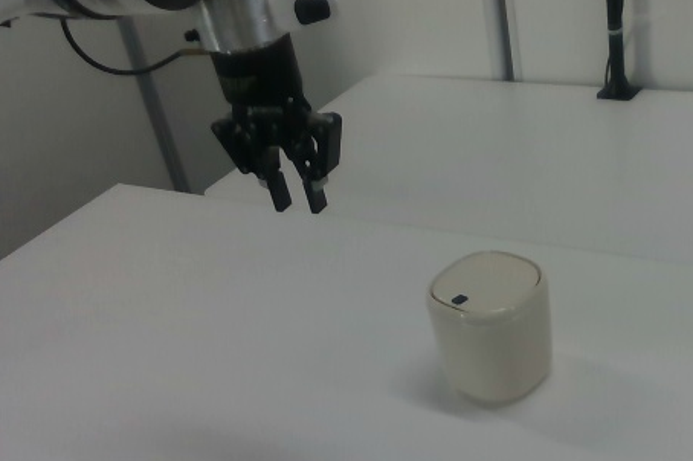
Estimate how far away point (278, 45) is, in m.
0.857
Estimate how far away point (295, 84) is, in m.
0.868
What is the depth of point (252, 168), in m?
0.937
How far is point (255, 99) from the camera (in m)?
0.852
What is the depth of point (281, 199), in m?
0.953
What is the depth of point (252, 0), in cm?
80.6
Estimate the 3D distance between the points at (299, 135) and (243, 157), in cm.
7.7
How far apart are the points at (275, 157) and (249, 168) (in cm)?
2.8
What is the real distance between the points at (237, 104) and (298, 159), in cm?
7.7
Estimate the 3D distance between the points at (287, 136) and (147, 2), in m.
0.198
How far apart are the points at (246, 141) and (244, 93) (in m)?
0.095
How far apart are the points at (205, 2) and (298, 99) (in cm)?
12.0
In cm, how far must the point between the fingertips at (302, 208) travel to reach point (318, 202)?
3.0
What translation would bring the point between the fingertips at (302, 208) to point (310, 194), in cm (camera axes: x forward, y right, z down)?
-3.0, 1.3, -1.1
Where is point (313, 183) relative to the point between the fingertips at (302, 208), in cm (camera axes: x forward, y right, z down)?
-3.4, 1.7, -2.1
